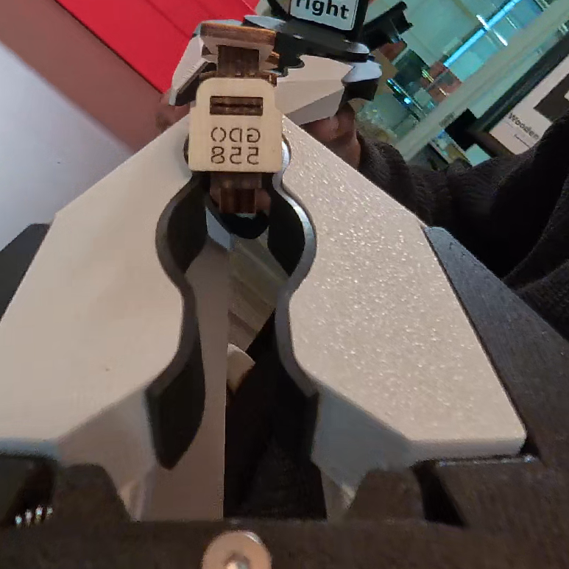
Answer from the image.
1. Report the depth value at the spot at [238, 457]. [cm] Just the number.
29.0
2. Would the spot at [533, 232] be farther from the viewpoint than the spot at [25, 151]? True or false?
true
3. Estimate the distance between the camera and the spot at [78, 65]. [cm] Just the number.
37.4
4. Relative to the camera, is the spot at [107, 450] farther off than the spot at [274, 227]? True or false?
false
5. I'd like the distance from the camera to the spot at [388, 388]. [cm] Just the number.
7.5
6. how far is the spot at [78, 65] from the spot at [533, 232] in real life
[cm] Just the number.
32.5
